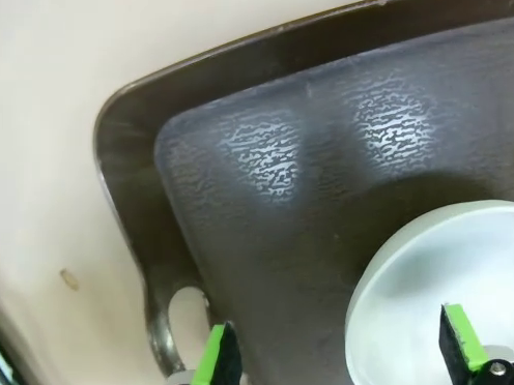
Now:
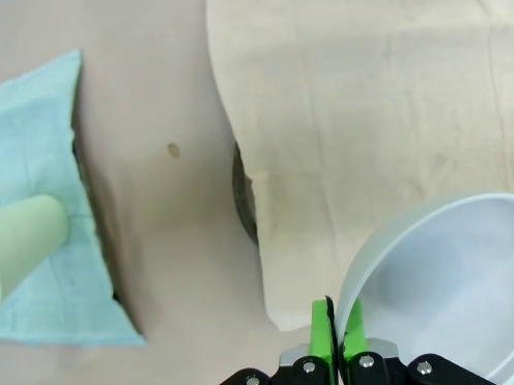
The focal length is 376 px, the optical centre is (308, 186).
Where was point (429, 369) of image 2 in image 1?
on the gripper
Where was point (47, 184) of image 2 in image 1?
out of view
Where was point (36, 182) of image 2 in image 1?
out of view
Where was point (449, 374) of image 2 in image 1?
on the gripper
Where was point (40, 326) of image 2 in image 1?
out of view
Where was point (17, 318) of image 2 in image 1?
out of view
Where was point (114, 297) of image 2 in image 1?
out of view
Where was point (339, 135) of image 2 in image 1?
[414, 237]
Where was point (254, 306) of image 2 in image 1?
out of view
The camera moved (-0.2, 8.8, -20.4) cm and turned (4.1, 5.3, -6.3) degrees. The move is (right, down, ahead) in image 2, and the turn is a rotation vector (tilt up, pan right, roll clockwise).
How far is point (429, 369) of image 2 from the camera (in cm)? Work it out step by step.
Same point in image 1: it moves with the camera, so can't triangulate
Depth ≈ 9.3 cm
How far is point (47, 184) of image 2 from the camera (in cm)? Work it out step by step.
Same point in image 1: out of view, so can't triangulate
Depth ≈ 34.1 cm
